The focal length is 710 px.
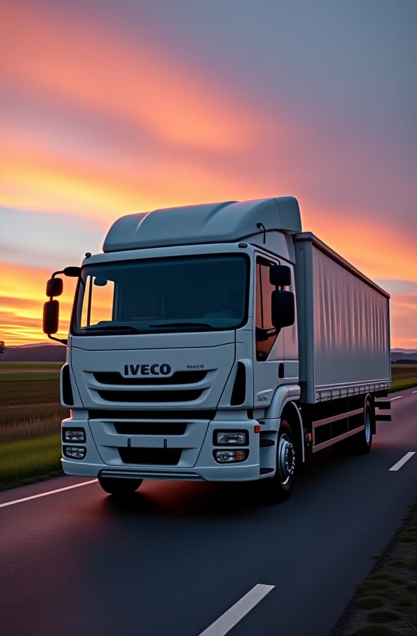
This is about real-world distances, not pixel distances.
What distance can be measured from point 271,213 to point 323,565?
14.5 ft

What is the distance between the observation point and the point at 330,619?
4512mm

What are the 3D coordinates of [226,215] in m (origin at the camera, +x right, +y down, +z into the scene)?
(0.21, -1.20, 8.29)

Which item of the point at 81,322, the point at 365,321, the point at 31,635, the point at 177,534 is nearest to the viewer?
the point at 31,635

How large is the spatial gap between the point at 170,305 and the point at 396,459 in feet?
21.7

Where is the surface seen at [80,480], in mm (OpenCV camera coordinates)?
(-1875, 2395, 10392)

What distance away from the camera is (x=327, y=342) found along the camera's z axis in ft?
33.4

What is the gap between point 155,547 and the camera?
634 centimetres

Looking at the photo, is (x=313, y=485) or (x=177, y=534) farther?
(x=313, y=485)

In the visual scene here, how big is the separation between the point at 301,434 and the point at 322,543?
2372 mm

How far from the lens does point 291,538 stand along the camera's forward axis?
6.69 m

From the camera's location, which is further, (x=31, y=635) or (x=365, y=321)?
(x=365, y=321)

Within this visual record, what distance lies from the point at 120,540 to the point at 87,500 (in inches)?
86.4

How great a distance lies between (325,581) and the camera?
17.5ft

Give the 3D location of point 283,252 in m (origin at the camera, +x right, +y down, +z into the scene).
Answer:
(0.93, -0.81, 8.86)

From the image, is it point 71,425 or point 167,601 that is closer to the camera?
point 167,601

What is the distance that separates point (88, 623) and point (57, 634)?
0.24 metres

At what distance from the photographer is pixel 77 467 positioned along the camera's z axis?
25.9 ft

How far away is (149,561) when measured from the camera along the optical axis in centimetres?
588

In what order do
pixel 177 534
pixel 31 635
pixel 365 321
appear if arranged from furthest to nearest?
pixel 365 321 > pixel 177 534 > pixel 31 635

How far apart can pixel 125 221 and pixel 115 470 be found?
10.2 feet

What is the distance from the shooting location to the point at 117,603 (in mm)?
4808

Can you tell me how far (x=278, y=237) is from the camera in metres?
8.84
